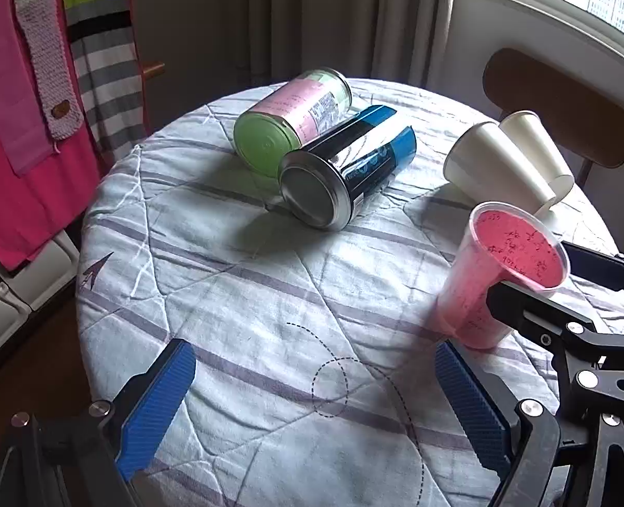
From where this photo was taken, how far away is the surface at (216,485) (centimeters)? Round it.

12 centimeters, roughly.

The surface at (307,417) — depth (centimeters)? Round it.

Approximately 15 centimeters.

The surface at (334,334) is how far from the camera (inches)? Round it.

Estimated at 7 inches.

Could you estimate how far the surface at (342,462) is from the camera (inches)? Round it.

I'd estimate 5 inches.

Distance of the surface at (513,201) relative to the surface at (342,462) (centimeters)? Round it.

About 22 centimeters apart.

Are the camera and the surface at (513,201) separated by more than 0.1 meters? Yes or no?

Yes

